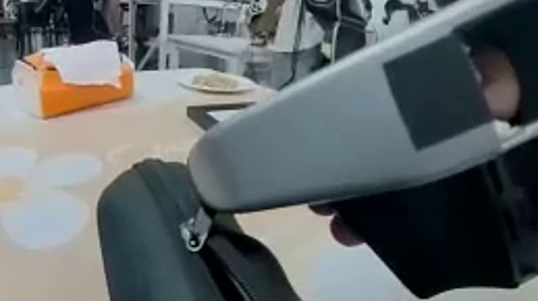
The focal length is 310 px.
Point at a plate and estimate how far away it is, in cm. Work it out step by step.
Location: (187, 79)
Opposite edges: (179, 77), (251, 87)
Span in pixels = √((251 − 179)² + (87 − 77)²) = 73 px
Real span ≈ 14.5 cm
Distance from the camera = focal length × real span ÷ span in pixels = 310 × 14.5 ÷ 73 = 61.6 cm
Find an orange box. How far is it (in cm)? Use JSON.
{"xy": [48, 98], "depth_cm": 36.1}
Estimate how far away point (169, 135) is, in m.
0.356
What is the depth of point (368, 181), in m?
0.065
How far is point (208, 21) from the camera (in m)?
3.152
